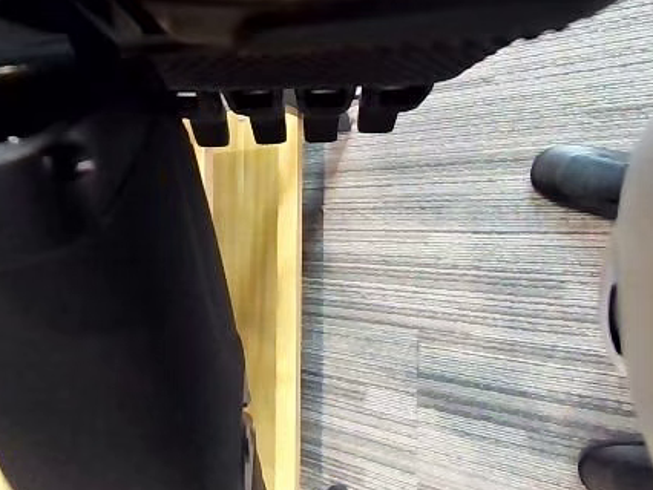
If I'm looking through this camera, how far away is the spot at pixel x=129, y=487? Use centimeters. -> 6.0 cm or so.
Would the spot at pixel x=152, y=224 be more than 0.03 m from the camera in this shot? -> yep
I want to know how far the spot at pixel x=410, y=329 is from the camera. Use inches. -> Roughly 24.6 in from the viewpoint.
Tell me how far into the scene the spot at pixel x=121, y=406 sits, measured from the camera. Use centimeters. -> The camera is 5.5 cm from the spot at pixel x=121, y=406.
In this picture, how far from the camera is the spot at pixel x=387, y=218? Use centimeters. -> The camera is 63.3 cm from the spot at pixel x=387, y=218.
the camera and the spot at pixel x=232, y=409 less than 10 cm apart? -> yep
